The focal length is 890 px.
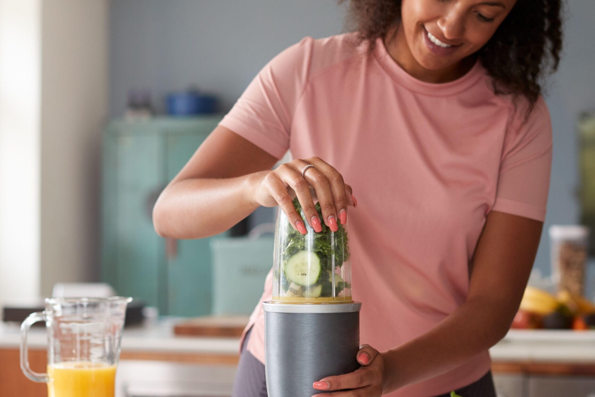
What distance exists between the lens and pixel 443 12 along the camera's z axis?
1.26 meters

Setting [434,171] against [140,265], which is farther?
[140,265]

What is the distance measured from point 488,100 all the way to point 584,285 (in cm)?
199

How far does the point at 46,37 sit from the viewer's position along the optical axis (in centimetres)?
551

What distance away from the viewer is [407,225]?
4.27ft

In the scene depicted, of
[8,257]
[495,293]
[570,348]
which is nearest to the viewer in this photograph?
[495,293]

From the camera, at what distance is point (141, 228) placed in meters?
5.69

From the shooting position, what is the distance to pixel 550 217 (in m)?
5.56

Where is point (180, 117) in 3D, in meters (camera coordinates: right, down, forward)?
(-0.76, -0.52, 5.70)

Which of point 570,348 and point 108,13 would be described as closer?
point 570,348

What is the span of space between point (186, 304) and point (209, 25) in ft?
6.19

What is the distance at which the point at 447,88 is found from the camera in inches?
54.3

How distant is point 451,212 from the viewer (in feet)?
4.30

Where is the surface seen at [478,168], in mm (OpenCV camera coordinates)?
(271, -44, 1337)

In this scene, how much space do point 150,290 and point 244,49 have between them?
172cm

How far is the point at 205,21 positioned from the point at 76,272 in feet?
6.23

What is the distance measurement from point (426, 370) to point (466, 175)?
1.05ft

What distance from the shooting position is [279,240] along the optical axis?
1023 mm

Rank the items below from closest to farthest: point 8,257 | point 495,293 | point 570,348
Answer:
point 495,293 < point 570,348 < point 8,257

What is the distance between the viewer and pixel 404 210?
1304 mm

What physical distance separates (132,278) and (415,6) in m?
4.69

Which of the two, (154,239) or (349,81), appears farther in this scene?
(154,239)

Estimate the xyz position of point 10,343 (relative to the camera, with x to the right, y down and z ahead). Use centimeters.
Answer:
(-82, 42, 252)
